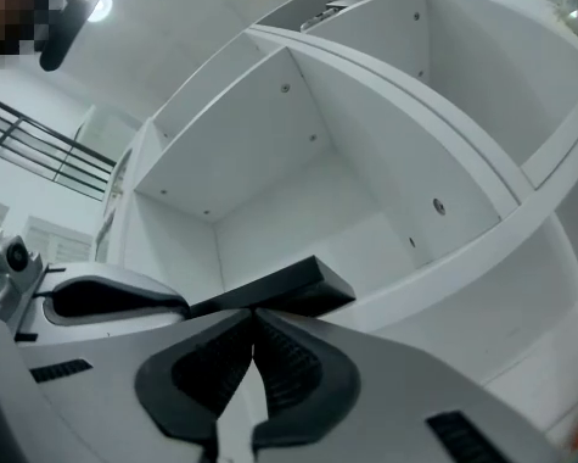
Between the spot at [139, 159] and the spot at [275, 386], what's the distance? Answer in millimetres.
approx 513 mm
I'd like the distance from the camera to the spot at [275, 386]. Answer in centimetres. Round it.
It's about 9 cm away.
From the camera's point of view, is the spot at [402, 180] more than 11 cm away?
yes
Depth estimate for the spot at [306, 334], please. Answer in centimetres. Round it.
I'd say 8 cm.
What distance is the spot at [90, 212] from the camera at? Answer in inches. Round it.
Roughly 52 in.
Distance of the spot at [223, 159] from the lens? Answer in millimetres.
332 mm.
